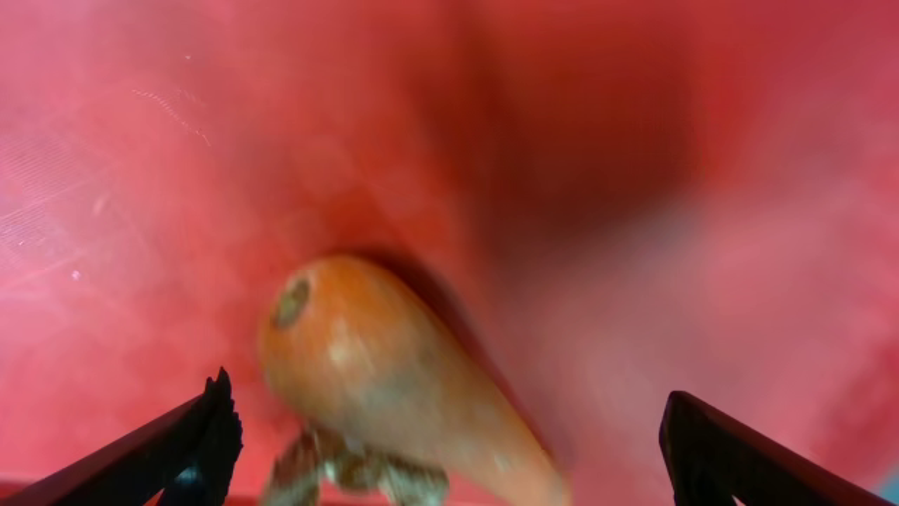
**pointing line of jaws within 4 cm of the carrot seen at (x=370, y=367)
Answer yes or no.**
Yes

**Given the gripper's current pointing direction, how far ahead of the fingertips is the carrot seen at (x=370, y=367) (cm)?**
0.8 cm

